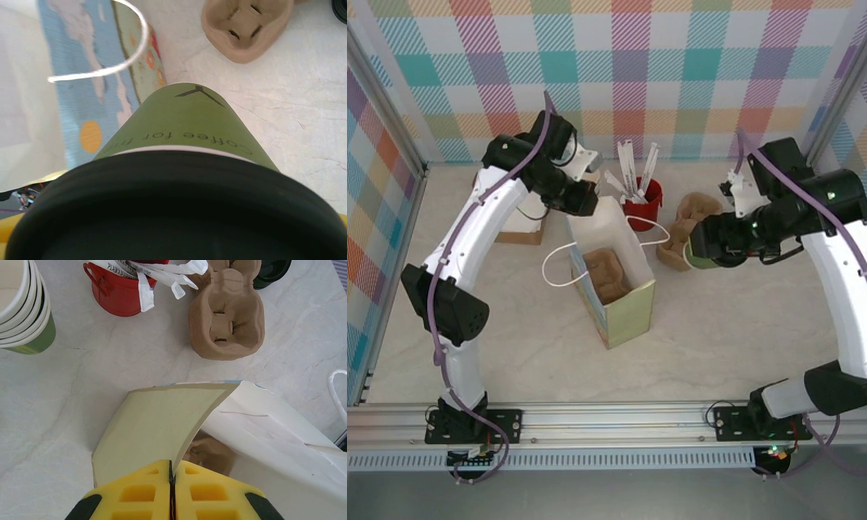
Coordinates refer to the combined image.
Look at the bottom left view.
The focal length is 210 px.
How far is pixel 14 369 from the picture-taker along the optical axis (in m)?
0.291

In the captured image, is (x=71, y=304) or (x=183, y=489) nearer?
(x=183, y=489)

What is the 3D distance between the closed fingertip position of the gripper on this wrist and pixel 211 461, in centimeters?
25.4

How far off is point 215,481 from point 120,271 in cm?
22.2

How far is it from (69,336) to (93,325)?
40mm

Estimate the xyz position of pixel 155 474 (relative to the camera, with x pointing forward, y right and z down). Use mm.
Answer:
(76, -5, 30)

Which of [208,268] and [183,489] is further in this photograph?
[208,268]

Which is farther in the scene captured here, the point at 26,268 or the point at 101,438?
the point at 101,438

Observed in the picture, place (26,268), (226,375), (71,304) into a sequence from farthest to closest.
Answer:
(226,375) > (71,304) > (26,268)

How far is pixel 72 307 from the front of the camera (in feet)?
1.038

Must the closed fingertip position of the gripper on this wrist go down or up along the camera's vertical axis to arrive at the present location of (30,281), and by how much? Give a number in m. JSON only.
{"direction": "up", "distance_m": 0.119}

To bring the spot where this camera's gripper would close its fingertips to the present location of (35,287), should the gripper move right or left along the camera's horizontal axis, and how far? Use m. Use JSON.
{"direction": "left", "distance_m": 0.108}

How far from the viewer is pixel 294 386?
448mm

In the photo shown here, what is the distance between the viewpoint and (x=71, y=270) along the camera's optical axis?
1.041 feet

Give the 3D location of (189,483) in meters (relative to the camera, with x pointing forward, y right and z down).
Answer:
(0.069, 0.006, 0.030)

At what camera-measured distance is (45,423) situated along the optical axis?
30.1 centimetres

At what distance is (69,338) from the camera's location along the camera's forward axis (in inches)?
12.36

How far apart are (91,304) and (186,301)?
160mm

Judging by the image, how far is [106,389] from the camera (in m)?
0.329

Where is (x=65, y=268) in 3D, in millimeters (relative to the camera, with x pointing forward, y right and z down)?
(315, -156, -183)

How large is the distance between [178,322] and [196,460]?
0.767 feet

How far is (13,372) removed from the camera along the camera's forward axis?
11.43 inches

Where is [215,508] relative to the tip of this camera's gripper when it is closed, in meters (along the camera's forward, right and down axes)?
(-0.037, 0.011, -0.004)

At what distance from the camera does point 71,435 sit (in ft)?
1.022

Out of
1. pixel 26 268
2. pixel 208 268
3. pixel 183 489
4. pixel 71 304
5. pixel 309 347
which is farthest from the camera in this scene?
pixel 309 347

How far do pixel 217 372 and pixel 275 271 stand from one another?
21.2cm

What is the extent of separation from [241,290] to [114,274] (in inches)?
7.26
